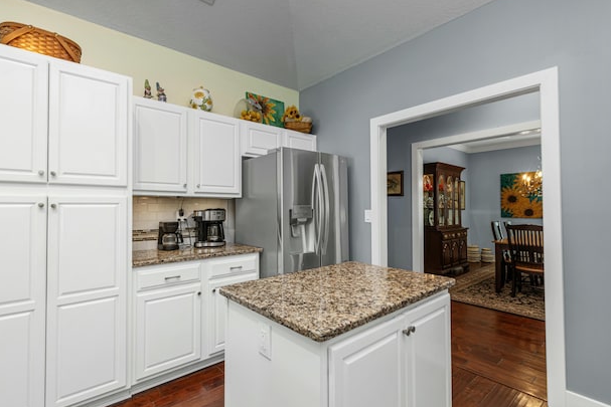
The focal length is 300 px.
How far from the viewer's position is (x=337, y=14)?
2.68 meters

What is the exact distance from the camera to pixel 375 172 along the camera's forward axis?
9.57ft

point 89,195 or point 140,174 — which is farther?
point 140,174

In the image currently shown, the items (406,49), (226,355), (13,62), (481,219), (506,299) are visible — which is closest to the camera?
(226,355)

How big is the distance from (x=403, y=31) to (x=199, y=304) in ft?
9.41

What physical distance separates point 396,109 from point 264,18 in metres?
1.51

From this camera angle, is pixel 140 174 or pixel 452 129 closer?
pixel 140 174

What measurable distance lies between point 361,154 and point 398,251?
78.4 inches

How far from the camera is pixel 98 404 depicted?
1882 millimetres

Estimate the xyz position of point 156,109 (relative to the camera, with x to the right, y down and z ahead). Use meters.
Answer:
(-1.19, -0.75, 2.36)

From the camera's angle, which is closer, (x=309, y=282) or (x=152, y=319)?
(x=309, y=282)

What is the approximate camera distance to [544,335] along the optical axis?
2.95 metres

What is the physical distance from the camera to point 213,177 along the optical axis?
2681 millimetres

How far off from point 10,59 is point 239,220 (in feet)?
6.43

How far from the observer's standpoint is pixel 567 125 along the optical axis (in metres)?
1.84

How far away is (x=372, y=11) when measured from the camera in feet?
8.34

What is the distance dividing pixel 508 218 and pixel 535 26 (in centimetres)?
599

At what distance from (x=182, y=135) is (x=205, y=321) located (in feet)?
5.03

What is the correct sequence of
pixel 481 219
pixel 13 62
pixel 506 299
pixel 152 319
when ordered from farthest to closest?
pixel 481 219, pixel 506 299, pixel 152 319, pixel 13 62

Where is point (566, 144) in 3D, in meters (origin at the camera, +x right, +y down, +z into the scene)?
(1.61, -0.37, 1.84)

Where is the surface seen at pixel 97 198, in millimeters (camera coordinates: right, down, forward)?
(-1311, -30, 1859)

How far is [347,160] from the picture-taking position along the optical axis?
319cm

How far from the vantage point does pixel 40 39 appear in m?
1.76
